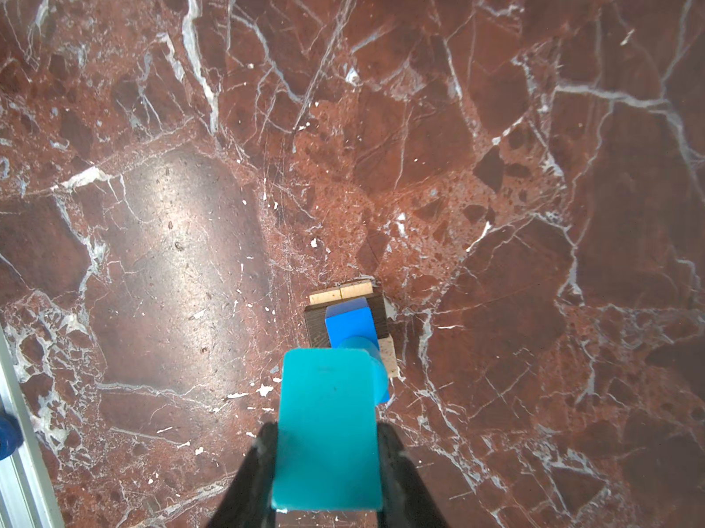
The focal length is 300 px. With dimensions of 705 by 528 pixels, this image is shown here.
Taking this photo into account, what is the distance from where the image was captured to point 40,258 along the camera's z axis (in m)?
0.230

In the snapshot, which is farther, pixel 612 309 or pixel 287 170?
pixel 612 309

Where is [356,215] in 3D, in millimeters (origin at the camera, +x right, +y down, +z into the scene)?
(2, -37, 243)

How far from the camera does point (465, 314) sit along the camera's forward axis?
256mm

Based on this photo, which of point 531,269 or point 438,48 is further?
point 531,269

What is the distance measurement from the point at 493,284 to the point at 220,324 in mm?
229

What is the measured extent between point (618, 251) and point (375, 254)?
7.52 inches

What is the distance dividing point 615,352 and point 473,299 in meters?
0.123

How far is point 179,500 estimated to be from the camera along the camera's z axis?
0.258 meters

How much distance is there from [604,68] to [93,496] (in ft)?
1.795

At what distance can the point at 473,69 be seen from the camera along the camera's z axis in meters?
0.238

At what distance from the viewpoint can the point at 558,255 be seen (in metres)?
0.256

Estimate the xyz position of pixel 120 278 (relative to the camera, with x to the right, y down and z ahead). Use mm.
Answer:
(-198, 11, 236)

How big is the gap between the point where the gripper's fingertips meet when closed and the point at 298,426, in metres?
0.010

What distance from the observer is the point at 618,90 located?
9.67 inches

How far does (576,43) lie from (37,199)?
442 millimetres

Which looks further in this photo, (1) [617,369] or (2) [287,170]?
(1) [617,369]

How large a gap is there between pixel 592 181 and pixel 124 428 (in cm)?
43.9

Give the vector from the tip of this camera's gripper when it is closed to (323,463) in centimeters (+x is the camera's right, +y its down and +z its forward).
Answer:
(0.2, 0.1, -1.1)

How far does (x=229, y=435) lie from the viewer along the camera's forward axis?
254 mm

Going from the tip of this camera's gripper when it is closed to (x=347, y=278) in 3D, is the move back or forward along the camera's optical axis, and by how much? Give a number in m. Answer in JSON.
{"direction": "forward", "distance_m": 0.154}

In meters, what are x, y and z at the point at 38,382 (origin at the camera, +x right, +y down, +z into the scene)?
(-0.282, 0.100, 0.240)

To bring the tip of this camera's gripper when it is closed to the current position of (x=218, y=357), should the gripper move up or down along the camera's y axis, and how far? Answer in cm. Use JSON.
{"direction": "down", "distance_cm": 2.5}

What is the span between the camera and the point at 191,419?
251mm

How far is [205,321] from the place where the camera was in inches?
9.60
